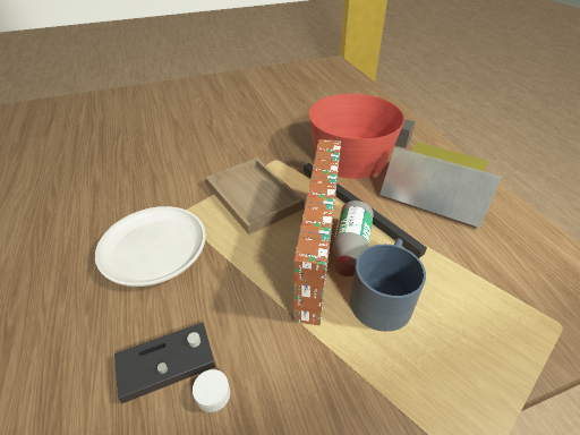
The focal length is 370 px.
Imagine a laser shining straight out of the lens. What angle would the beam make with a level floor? about 43°
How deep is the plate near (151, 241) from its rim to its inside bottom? about 1.5 cm
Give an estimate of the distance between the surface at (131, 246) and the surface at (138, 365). about 21.1 cm
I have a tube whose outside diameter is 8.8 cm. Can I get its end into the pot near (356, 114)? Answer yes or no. yes
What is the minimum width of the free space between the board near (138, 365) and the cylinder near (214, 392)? about 1.1 cm
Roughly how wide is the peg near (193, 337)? about 1.4 cm
